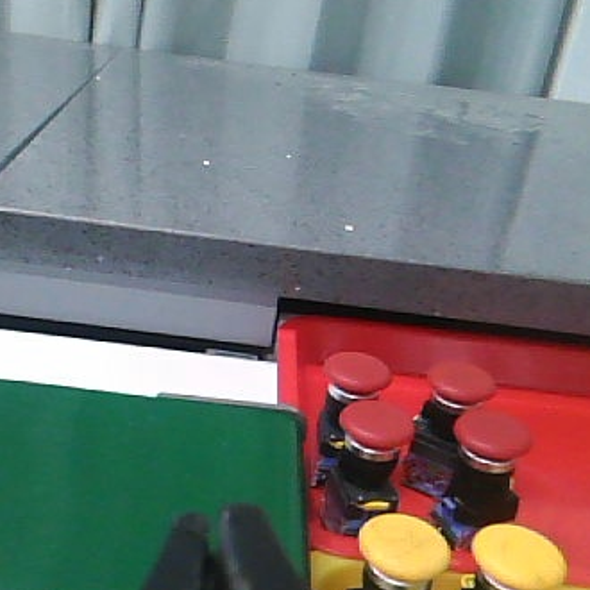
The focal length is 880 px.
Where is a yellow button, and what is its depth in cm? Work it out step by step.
Location: (406, 551)
Opposite edges: (375, 519), (433, 577)
Span in the image = √((433 − 375)² + (577 − 519)²) = 82 px
True span ≈ 3.4 cm
Distance from the camera = focal length × true span / span in the image = 880 × 3.4 / 82 = 36.5 cm
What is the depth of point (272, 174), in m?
0.729
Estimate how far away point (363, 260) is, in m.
0.592
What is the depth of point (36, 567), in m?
0.345
